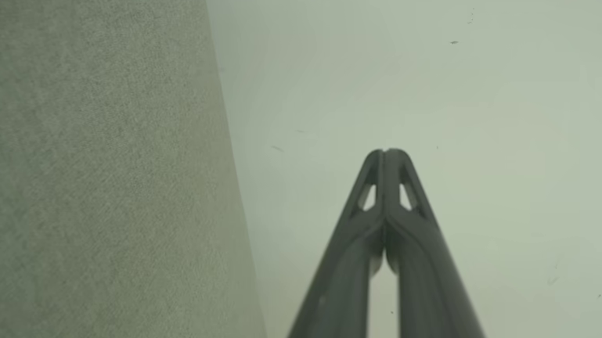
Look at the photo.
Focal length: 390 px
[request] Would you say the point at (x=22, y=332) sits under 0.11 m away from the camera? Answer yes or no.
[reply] No
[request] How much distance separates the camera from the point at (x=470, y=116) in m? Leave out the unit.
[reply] 0.485
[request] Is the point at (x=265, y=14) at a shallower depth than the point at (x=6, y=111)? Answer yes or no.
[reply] No
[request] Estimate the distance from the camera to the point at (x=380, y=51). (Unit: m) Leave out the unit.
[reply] 0.457
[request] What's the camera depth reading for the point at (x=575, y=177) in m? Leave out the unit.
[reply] 0.502
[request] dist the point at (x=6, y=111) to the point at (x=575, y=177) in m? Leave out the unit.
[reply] 0.616
